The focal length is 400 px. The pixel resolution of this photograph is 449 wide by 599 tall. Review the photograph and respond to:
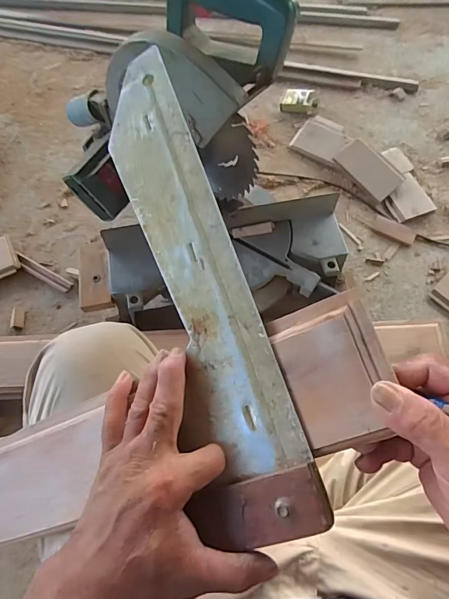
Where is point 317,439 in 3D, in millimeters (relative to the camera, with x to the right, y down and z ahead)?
(64, 97, 276)

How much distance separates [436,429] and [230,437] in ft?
0.456

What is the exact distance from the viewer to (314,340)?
285mm

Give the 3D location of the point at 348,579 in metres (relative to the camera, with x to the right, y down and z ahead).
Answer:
(0.116, 0.260, 0.371)

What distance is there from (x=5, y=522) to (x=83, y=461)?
0.377ft

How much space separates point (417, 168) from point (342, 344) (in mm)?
866

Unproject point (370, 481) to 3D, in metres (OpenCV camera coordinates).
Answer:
(0.180, 0.225, 0.492)

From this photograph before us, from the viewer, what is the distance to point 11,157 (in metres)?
0.990

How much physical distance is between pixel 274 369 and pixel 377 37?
1.314 meters

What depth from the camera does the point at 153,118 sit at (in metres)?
0.373

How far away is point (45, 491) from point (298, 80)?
44.95 inches

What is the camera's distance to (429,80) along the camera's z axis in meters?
1.112

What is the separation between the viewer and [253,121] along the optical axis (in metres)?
1.038

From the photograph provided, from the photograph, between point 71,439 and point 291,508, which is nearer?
point 291,508

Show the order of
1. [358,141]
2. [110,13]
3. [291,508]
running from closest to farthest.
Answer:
[291,508]
[358,141]
[110,13]

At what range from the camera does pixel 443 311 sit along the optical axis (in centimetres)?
80.0

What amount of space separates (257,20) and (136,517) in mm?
532

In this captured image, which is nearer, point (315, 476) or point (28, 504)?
point (315, 476)

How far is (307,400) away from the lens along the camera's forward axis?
282 millimetres

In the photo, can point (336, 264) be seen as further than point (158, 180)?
Yes

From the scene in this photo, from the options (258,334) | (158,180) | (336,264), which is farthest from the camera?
(336,264)

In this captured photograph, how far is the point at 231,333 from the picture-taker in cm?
30.9

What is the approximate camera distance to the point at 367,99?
1076 mm
